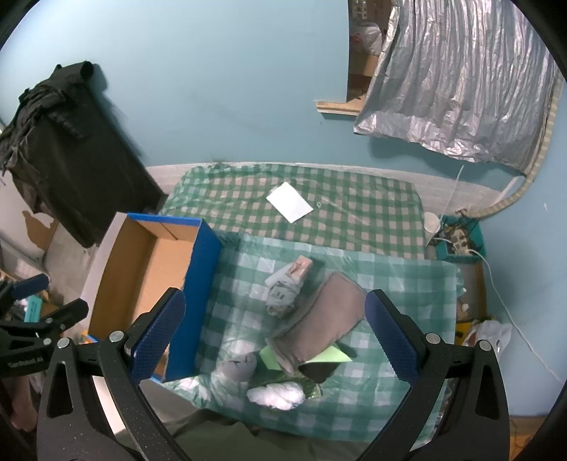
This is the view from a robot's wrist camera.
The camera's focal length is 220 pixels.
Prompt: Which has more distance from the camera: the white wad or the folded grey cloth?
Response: the folded grey cloth

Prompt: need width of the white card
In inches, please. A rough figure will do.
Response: I'd estimate 5 inches.

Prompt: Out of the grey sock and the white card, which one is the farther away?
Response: My answer is the white card.

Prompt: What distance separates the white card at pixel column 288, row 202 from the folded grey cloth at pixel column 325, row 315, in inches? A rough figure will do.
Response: Around 24 inches.

